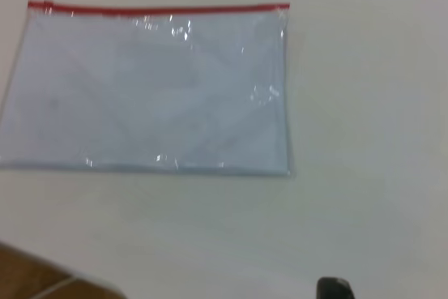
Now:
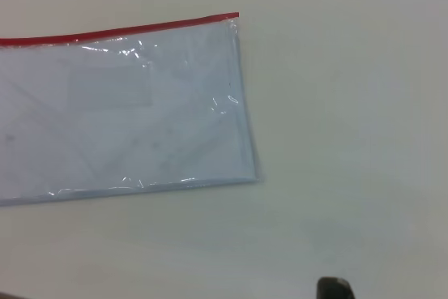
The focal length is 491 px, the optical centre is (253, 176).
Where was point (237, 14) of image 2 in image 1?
[288, 5]
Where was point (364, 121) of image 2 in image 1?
[406, 129]
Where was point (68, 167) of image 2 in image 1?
[106, 138]
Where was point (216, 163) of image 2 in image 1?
[251, 152]
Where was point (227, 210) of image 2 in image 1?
[257, 200]
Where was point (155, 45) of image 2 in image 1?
[206, 28]
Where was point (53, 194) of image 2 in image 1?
[89, 162]
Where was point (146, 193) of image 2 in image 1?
[179, 173]
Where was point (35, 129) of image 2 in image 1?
[78, 96]
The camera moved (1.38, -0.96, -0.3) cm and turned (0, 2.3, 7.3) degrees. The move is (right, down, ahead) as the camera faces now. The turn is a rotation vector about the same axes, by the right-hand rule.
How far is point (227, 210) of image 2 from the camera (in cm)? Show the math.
In image 1: (257, 200)
Lens distortion: small
With the camera's turn undone = (257, 200) rotated by (0, -2.3, -7.3) degrees = (240, 201)
Shift in x = 240 - 227 = 13 px
Pixels from centre = 240 - 253 = -13 px
Depth = (focal length * move right - pixels from centre * move ahead) / shift = (491 * 1.38 - (-13) * (-0.3)) / 13 = (677.58 - 3.9) / 13 = 673.68 / 13 = 51.8 cm
